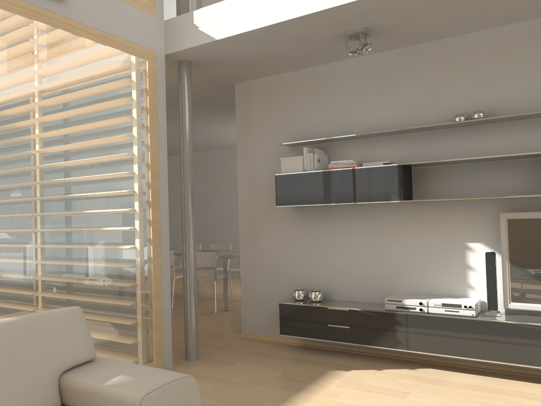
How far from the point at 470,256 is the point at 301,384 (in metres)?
1.69

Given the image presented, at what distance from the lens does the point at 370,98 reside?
4242 millimetres

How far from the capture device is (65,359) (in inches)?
85.8

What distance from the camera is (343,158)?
4.37 metres

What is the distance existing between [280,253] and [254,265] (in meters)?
0.35

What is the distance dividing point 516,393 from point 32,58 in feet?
13.0

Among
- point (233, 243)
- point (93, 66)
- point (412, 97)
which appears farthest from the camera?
point (233, 243)

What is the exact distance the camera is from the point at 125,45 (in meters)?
3.71

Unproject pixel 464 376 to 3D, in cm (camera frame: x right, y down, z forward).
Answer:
(148, 132, 359)

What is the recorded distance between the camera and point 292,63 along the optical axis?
174 inches

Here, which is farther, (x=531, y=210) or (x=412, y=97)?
(x=412, y=97)

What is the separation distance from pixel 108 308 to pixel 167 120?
3915 mm

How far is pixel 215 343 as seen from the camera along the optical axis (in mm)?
4738

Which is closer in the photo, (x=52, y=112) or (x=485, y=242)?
(x=52, y=112)

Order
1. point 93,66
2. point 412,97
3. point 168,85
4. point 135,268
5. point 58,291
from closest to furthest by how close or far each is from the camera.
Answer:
point 58,291, point 93,66, point 135,268, point 412,97, point 168,85

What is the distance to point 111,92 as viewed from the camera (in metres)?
3.58

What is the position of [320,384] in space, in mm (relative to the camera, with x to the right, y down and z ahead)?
(374, 1356, 3512)

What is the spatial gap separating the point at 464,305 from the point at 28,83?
3.45 metres

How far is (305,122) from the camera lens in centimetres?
459

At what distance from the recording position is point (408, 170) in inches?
155

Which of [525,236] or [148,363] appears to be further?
[148,363]

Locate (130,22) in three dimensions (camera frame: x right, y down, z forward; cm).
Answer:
(-113, -145, 376)

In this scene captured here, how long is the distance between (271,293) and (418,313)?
5.19 ft
